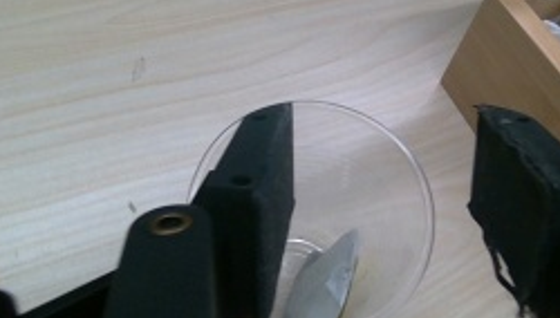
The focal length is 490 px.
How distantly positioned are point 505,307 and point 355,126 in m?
0.131

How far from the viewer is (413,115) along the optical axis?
27.0 cm

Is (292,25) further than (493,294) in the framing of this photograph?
Yes

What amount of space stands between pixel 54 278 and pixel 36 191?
44mm

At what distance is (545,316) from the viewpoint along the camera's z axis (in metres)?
0.078

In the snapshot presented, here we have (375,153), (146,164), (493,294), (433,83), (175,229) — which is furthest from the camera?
(433,83)

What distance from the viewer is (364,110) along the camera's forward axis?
0.270m

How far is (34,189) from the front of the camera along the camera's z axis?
0.242 metres

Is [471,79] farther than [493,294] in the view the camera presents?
Yes

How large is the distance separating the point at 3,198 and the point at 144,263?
20.4cm

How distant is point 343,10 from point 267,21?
51 millimetres

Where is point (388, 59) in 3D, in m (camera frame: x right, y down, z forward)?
(0.067, -0.061, 0.290)

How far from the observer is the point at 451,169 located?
0.254m

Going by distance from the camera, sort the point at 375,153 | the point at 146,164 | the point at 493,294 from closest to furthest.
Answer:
the point at 375,153 → the point at 493,294 → the point at 146,164

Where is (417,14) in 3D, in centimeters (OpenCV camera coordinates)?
(9.2, -9.7, 31.0)

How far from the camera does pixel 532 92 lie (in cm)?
21.4

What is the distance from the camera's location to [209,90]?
27.2 centimetres

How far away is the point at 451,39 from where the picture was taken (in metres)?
0.301

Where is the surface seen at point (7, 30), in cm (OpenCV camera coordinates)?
(-15.0, -7.3, 28.7)

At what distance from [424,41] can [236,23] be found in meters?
0.119

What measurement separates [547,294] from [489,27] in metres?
0.185

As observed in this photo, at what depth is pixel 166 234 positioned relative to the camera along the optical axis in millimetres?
72

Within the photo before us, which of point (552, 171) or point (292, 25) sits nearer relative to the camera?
point (552, 171)
